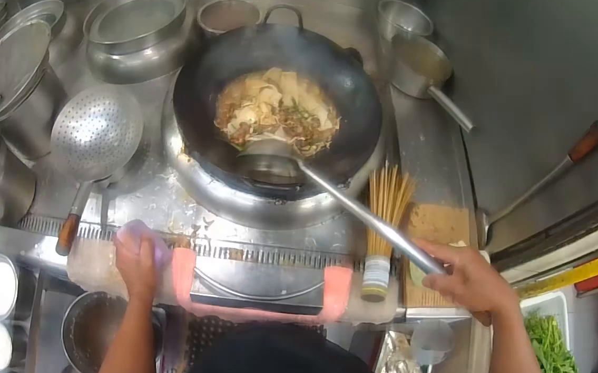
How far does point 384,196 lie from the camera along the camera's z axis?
691mm

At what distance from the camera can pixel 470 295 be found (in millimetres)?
366

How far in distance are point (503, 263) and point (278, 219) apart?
1.676 feet

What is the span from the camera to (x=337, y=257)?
0.705m

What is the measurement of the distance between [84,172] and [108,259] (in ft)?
0.768

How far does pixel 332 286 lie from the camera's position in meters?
0.607

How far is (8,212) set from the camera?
584 millimetres

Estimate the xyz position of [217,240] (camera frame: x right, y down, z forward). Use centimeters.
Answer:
(-17.5, 11.6, 67.7)

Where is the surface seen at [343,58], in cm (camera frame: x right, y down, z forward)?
(11.6, -31.4, 75.0)

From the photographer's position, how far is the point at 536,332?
0.720 meters

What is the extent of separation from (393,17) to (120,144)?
902mm

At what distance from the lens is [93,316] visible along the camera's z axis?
2.404 feet

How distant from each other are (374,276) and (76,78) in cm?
112.1

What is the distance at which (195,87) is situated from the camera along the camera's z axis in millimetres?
648

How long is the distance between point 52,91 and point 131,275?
0.560m

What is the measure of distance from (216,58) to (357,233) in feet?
1.759

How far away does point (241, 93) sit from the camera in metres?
0.735

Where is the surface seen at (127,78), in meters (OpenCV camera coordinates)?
(-0.495, -0.336, 0.826)
